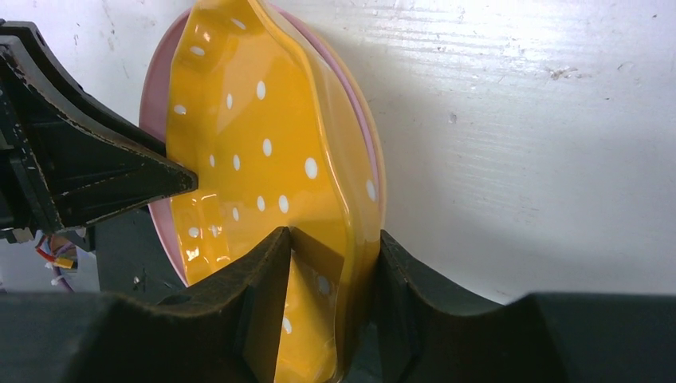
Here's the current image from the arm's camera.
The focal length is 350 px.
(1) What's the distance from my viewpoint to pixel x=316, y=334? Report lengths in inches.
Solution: around 5.8 in
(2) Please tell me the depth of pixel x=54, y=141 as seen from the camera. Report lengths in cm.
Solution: around 17.2 cm
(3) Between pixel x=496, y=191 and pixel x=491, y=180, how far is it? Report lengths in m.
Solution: around 0.005 m
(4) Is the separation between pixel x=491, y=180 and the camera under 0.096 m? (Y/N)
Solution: N
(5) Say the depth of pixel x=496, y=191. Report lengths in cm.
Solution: around 16.1 cm
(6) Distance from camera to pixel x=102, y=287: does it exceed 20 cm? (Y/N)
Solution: Y
